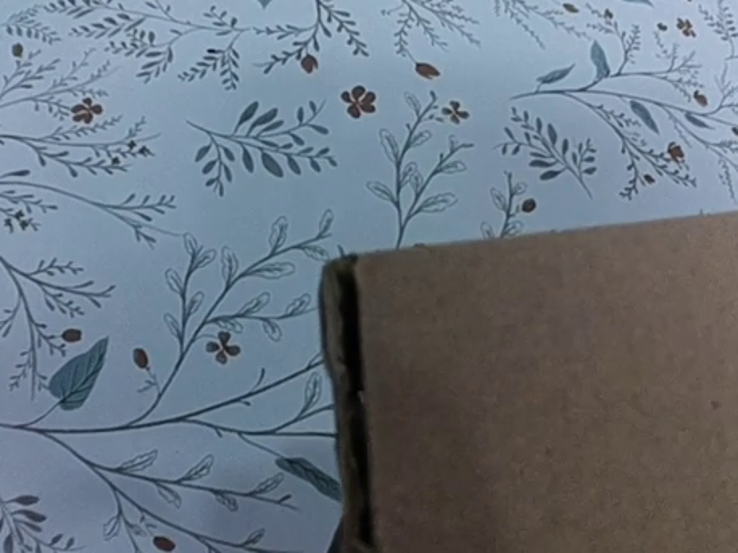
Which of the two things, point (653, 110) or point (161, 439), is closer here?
point (161, 439)

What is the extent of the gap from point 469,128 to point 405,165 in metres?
0.04

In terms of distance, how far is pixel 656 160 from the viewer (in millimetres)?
259

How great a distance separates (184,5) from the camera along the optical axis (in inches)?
9.67

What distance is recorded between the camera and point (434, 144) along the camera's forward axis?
0.24 meters

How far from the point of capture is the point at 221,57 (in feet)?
0.79

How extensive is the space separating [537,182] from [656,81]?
118mm

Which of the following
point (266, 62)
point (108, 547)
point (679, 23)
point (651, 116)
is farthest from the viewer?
point (679, 23)

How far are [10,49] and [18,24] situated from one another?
17 mm

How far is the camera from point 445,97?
9.83 inches

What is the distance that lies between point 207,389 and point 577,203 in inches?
7.18

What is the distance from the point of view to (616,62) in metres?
0.28

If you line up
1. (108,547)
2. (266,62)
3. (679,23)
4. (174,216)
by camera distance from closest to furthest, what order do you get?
(108,547) < (174,216) < (266,62) < (679,23)

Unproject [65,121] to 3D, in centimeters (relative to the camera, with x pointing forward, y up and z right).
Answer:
(22.0, 6.9, -14.1)

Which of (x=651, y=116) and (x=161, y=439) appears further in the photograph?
(x=651, y=116)

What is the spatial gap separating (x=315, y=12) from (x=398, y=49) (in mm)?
47

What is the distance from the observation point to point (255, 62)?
241mm

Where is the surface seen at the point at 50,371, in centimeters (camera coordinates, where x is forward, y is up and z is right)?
(19.2, -3.9, -12.6)

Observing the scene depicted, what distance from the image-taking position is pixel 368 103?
0.24m

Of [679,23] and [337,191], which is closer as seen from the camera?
[337,191]

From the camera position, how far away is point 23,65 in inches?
8.86

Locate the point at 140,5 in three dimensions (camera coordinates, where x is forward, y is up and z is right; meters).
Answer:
(0.243, 0.137, -0.119)

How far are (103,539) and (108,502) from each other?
0.01 m
